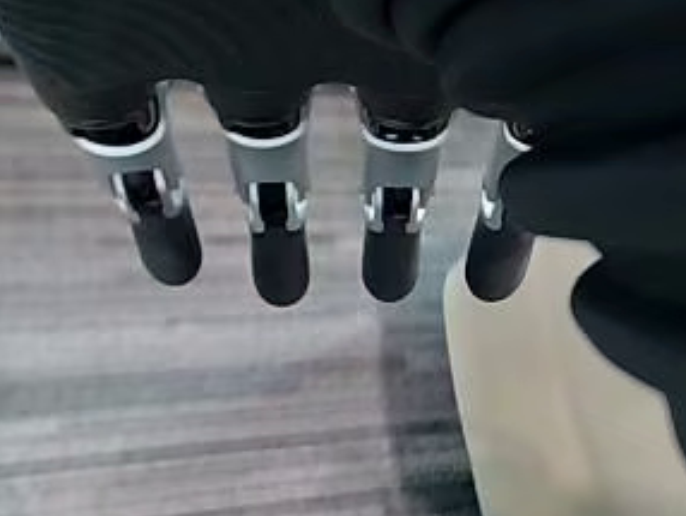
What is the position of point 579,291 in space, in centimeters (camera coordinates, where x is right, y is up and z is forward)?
(2.5, -0.4, 7.8)

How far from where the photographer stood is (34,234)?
0.686 meters

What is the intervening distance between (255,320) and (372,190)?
0.533 meters

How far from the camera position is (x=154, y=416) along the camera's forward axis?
2.044ft

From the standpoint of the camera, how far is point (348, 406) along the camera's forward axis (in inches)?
26.09

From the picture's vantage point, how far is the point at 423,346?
71.1cm

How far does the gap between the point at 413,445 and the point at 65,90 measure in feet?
1.935

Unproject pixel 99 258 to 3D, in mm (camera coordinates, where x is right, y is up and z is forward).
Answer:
(-214, -3, 686)

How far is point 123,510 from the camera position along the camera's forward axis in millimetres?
579

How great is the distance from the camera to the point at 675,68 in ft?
0.186

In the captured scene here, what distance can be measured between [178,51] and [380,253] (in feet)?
0.296

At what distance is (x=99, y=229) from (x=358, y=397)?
27.5 cm

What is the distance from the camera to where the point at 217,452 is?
61.7cm

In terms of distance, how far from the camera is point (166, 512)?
0.584 metres

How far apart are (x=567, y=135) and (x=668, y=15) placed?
0.054 feet

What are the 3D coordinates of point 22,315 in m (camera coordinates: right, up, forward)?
(-0.268, -0.051, 0.646)

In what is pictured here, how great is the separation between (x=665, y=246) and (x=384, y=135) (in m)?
0.094

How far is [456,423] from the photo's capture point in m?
0.677
